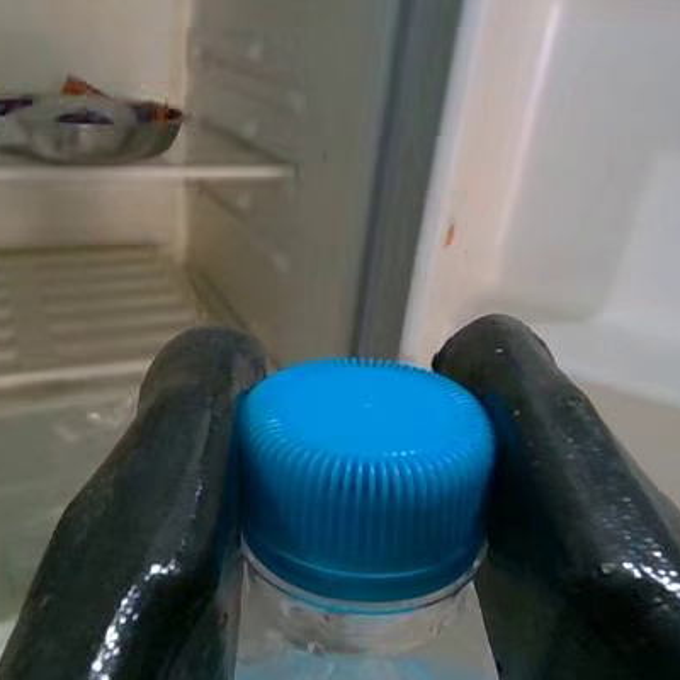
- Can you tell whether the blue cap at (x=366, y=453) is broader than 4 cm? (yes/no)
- No.
